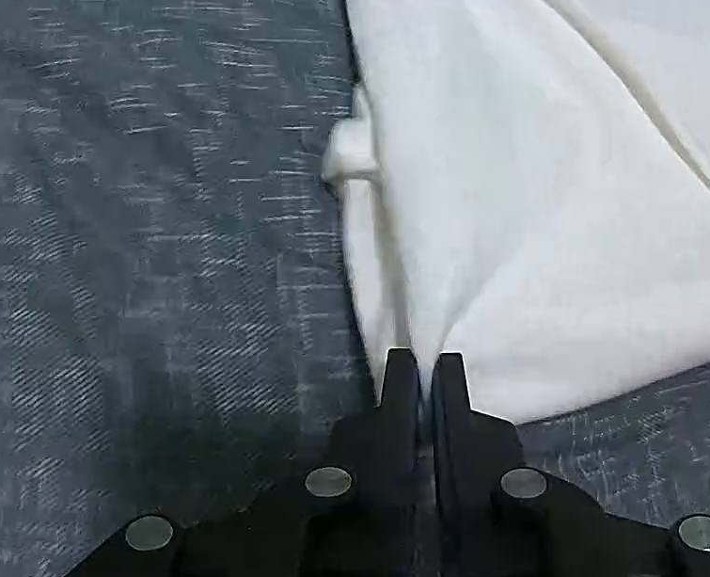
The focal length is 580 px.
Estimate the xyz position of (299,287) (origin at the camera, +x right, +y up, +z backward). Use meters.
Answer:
(-0.017, 0.000, -0.173)

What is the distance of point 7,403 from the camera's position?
136mm

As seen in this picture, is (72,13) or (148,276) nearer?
(148,276)

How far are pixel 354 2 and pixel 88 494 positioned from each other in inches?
7.91

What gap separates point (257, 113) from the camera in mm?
188

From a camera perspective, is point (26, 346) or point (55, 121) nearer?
point (26, 346)

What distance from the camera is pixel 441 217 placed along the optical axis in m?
0.183

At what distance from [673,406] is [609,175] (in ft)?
0.311

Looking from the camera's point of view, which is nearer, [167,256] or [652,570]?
[652,570]

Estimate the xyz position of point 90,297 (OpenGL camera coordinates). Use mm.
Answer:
(-75, -4, -152)

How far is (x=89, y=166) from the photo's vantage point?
164 mm

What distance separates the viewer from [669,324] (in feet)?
0.622

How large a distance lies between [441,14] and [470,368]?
147 mm

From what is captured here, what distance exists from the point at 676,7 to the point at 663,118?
125mm

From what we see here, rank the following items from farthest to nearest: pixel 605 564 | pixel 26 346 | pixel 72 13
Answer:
pixel 72 13 → pixel 26 346 → pixel 605 564

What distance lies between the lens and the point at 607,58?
0.801 ft

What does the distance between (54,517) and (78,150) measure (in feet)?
0.357

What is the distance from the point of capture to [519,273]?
0.602 ft

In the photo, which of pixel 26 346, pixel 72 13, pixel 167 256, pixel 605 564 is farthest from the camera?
pixel 72 13

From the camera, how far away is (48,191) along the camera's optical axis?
0.157 m

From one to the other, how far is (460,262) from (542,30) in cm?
13.1

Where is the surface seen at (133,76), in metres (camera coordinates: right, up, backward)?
(-0.078, 0.070, -0.180)

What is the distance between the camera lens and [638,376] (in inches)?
7.34
